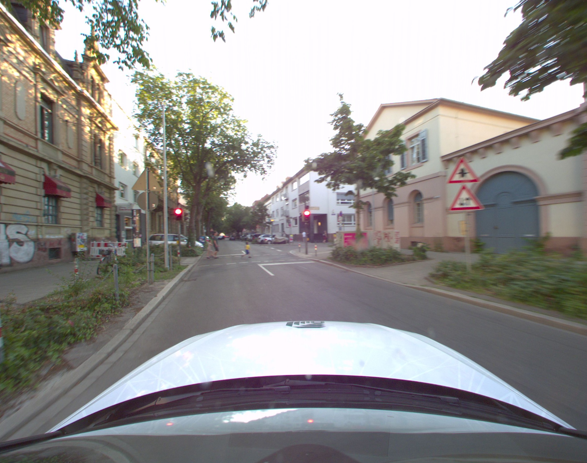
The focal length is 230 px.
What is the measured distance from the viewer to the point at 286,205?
147 ft

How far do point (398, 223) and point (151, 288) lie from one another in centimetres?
1531

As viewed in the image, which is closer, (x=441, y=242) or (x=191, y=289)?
(x=191, y=289)

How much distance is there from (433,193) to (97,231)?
21859mm

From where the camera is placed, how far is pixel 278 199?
51.2m

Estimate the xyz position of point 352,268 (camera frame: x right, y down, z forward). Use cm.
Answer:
(258, 159, 1002)

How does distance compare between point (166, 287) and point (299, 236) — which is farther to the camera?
point (299, 236)

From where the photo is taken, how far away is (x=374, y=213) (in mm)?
18822

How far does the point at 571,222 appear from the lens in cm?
846

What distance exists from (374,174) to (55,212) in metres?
16.0

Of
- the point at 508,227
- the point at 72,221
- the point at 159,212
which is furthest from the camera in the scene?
the point at 159,212

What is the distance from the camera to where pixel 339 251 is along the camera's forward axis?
1218cm

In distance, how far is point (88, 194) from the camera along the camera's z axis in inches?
598

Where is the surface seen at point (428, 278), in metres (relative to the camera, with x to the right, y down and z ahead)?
(4.25, 1.46, 7.20)

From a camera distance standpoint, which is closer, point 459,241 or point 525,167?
point 525,167

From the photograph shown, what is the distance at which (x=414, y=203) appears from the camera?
1568 cm

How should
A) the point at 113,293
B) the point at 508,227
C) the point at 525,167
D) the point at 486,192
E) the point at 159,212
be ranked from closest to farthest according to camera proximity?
the point at 113,293, the point at 525,167, the point at 508,227, the point at 486,192, the point at 159,212

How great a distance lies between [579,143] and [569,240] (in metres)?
6.08

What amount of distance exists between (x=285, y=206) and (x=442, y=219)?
1330 inches

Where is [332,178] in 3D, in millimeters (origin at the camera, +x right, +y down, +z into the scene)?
(2074, -2708, 12155)

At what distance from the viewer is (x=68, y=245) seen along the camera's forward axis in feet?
43.2

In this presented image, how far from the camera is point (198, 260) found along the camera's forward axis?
15409mm

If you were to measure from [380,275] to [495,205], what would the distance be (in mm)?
7777
